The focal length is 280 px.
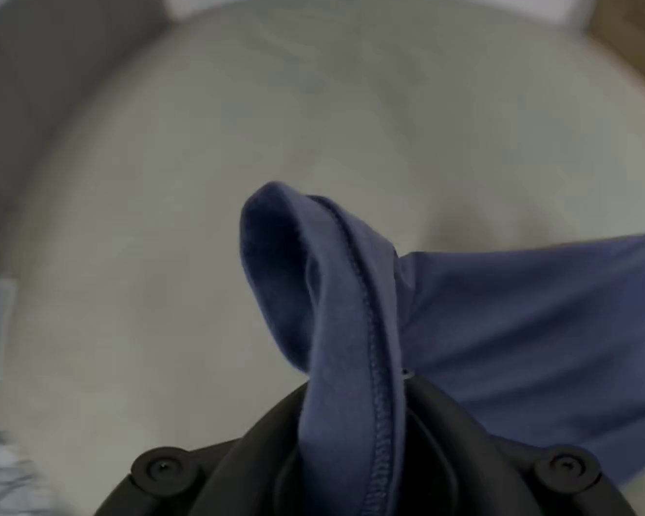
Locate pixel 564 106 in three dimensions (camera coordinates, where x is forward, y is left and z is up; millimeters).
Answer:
(202, -274, 175)

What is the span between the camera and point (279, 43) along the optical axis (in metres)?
0.365

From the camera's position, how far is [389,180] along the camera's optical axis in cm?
19.1

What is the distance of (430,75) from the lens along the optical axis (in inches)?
9.90

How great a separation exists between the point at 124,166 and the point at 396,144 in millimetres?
321

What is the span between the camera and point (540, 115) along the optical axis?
0.655 ft

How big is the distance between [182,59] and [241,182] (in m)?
0.485

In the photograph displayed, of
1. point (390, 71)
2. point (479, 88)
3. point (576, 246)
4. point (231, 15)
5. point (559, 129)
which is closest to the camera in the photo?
point (576, 246)

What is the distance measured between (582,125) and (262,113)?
0.352m

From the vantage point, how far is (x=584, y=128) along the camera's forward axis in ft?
0.600

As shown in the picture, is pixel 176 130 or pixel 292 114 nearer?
pixel 292 114

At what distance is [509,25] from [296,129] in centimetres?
55.8

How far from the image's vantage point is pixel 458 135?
0.201 m

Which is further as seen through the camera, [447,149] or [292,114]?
[292,114]

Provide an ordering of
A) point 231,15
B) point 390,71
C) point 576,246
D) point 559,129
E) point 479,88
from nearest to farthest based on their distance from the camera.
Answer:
1. point 576,246
2. point 559,129
3. point 479,88
4. point 390,71
5. point 231,15

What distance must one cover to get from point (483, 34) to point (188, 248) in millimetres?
537

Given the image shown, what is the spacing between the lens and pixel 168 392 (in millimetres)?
175

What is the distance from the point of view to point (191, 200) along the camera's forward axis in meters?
0.224

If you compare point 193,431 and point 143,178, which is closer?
point 193,431

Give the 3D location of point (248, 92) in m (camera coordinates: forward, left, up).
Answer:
(0.291, 0.096, 0.197)

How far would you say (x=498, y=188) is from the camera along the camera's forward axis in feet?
0.559

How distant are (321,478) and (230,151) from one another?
25.6 centimetres

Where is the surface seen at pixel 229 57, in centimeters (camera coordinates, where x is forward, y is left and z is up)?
(37.7, 17.2, 33.5)
